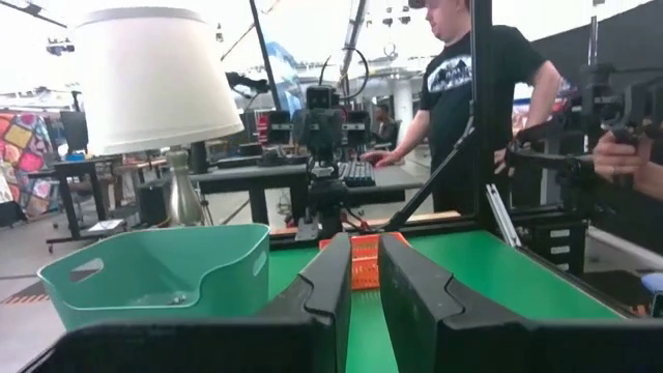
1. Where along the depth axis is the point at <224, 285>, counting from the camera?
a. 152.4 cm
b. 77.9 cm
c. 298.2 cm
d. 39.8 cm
d
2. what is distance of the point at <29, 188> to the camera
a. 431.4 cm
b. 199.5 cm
a
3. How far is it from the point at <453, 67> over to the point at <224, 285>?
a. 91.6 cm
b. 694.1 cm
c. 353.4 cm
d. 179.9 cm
a
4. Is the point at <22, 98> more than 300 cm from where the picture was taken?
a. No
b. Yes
b
